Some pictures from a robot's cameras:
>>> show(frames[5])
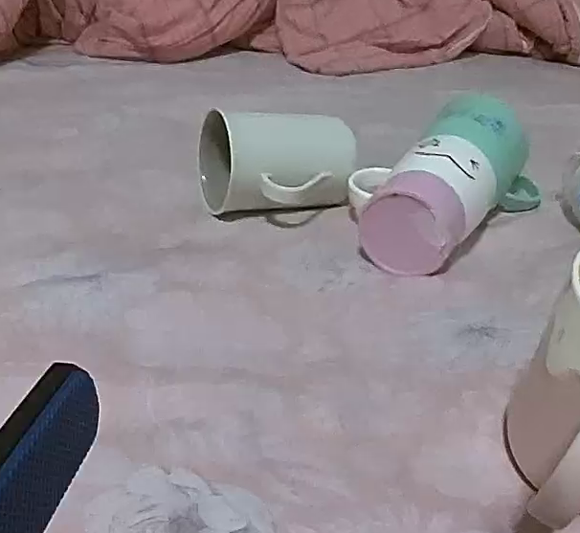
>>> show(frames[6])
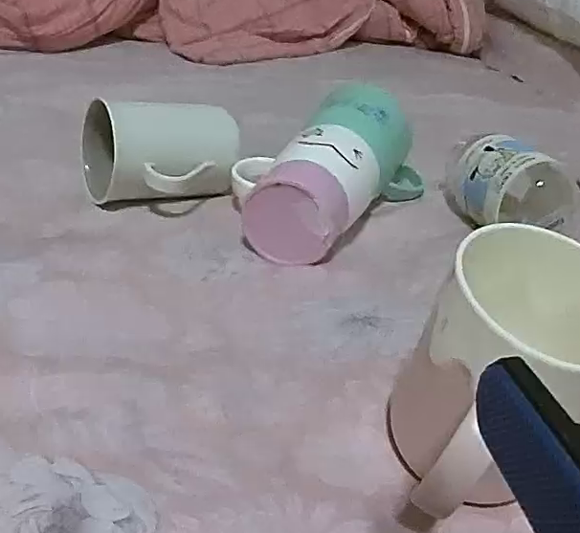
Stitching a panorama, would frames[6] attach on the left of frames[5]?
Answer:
No.
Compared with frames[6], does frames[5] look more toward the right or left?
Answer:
Left.
